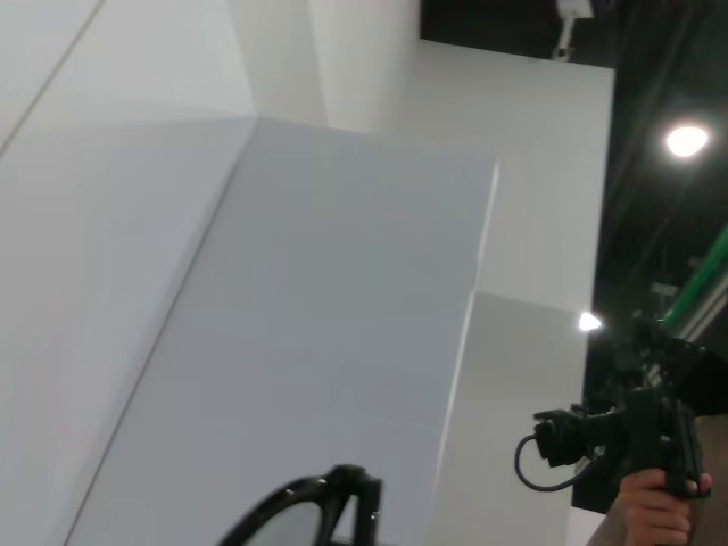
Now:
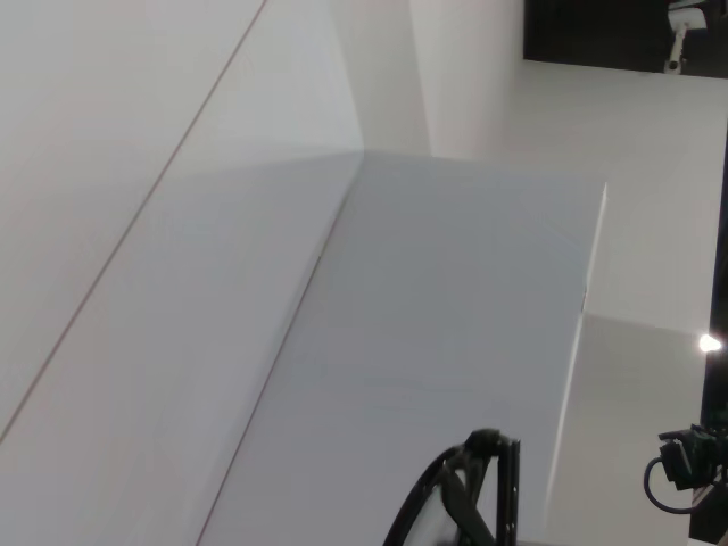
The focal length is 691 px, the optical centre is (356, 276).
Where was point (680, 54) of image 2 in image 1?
[568, 41]
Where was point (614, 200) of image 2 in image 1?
[505, 182]
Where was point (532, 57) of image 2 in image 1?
[429, 37]
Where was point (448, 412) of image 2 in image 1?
[340, 388]
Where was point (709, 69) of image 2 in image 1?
[594, 58]
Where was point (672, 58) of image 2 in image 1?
[560, 46]
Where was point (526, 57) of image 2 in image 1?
[422, 37]
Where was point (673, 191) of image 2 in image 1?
[559, 175]
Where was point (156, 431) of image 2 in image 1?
[15, 415]
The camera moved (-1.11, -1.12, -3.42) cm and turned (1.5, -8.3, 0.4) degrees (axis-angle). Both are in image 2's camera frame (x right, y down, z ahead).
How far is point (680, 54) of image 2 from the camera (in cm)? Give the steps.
In image 1: (568, 41)
Lens distortion: small
Without the rotation = (568, 41) rotated by (-1.5, 8.3, -0.4) degrees = (679, 46)
Disparity in y = 46 - 54 = -8 px, too small to triangulate
Depth by eye: about 252.6 cm
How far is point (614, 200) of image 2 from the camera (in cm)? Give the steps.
In image 1: (505, 182)
Lens distortion: small
Without the rotation = (505, 182) rotated by (-1.5, 8.3, -0.4) degrees = (613, 195)
Disparity in y = 195 - 200 = -5 px, too small to triangulate
Depth by eye: about 230.4 cm
